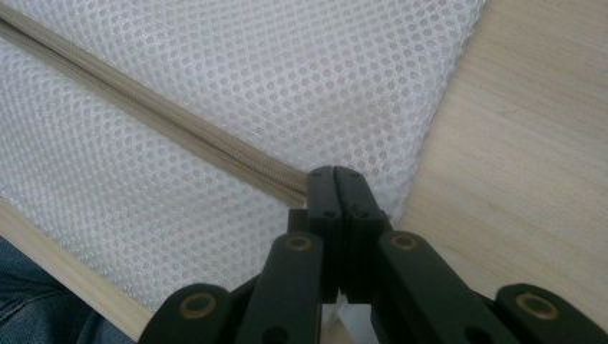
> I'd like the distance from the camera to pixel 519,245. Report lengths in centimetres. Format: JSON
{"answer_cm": 11.4}
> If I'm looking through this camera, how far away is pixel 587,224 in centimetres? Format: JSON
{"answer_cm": 10.9}
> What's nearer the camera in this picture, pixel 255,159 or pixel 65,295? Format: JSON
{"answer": "pixel 255,159"}
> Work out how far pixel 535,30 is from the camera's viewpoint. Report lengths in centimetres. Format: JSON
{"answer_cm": 11.4}
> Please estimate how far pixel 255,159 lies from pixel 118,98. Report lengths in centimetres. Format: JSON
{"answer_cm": 8.2}
